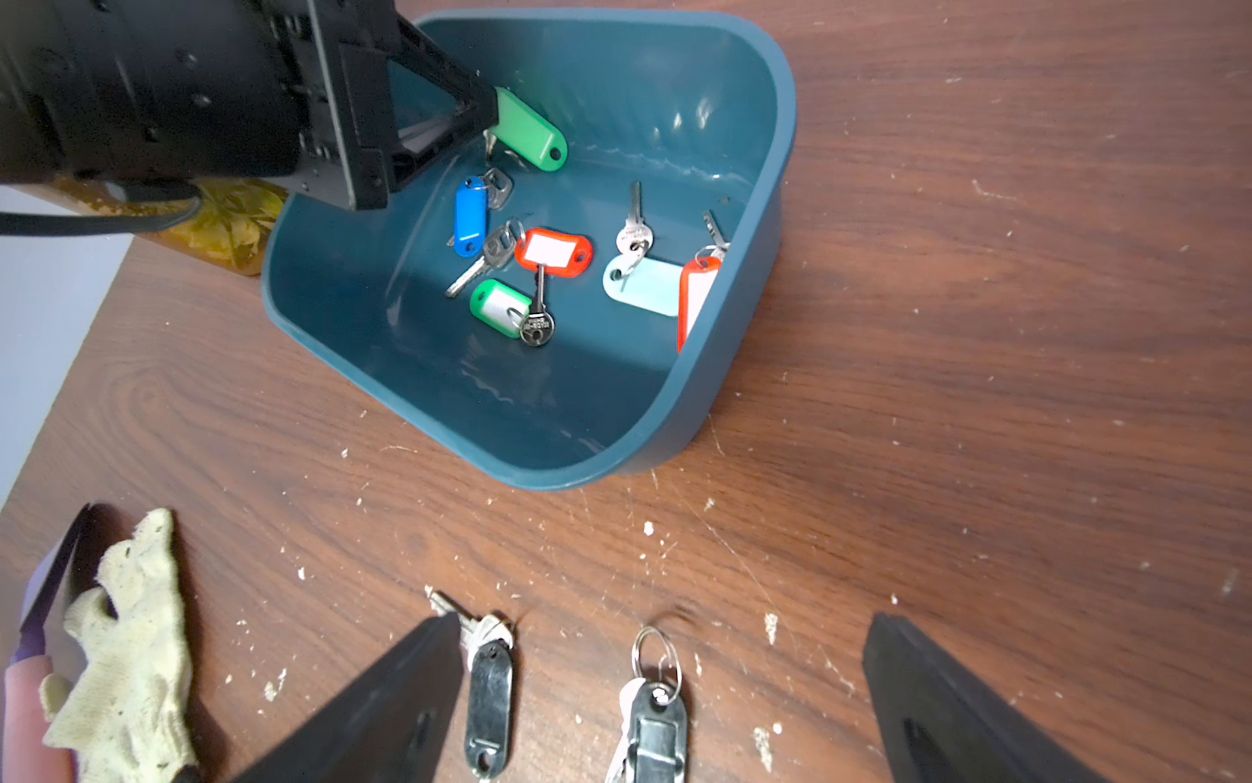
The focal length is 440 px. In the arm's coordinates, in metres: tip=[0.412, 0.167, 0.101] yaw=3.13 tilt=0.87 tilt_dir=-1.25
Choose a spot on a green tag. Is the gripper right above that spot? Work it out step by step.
Green tag: pixel (523, 128)
Where the gripper would land: (722, 609)
Gap right in the image ≈ -0.090 m
Gap up in the image ≈ 0.223 m
Image right, in the arm's axes = (cos(yaw), sin(yaw)) = (cos(3.13), sin(3.13)) = (-1.000, 0.012)
Image up, in the arm's axes = (-sin(yaw), cos(yaw)) = (-0.012, -1.000)
Move = gap right × image right + gap up × image up = -0.090 × (-1.000, 0.012) + 0.223 × (-0.012, -1.000) = (0.087, -0.224) m
New position = tip + move = (0.412, 0.167) + (0.087, -0.224) = (0.499, -0.057) m
Length of the move = √(0.087² + (-0.224)²) = 0.240 m
Lined up (within 0.02 m)? 0.240 ≥ 0.02, so no
